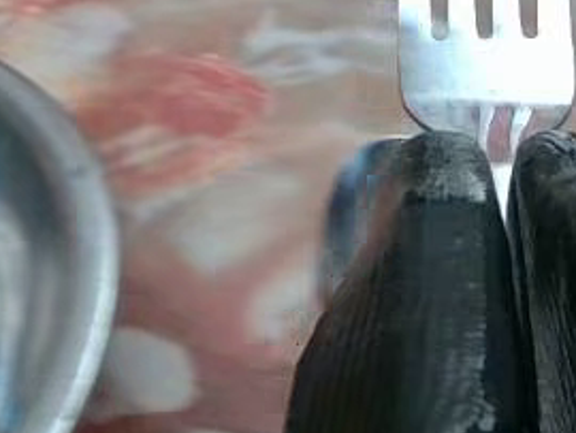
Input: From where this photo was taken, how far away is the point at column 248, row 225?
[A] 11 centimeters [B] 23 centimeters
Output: [B] 23 centimeters
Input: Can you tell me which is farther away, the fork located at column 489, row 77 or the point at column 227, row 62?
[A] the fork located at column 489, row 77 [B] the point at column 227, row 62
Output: [B] the point at column 227, row 62
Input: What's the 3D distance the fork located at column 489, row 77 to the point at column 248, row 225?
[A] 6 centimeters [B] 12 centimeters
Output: [B] 12 centimeters
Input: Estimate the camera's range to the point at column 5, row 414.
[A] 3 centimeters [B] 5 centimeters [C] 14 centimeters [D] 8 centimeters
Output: [C] 14 centimeters
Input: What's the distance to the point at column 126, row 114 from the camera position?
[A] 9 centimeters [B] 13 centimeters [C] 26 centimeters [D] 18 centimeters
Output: [C] 26 centimeters
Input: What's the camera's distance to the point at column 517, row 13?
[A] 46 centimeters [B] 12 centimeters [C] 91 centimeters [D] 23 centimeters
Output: [B] 12 centimeters
